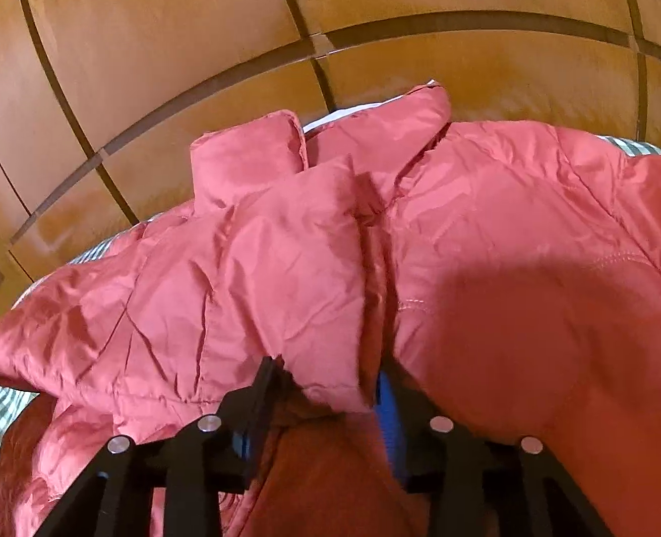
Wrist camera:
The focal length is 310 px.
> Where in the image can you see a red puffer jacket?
<498, 255>
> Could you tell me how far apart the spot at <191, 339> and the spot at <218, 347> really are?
0.019 meters
